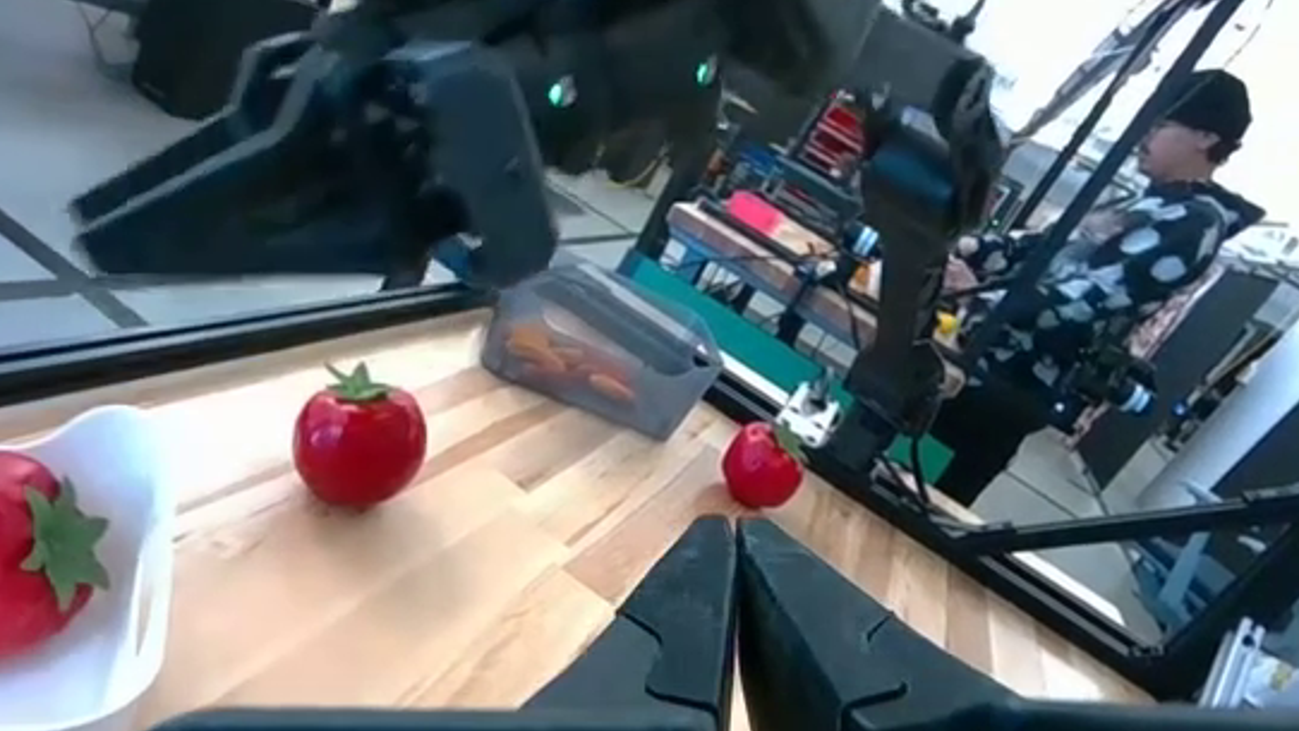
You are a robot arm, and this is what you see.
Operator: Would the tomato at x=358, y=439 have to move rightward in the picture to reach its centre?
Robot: yes
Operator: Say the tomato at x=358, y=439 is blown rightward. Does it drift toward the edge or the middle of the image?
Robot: the middle
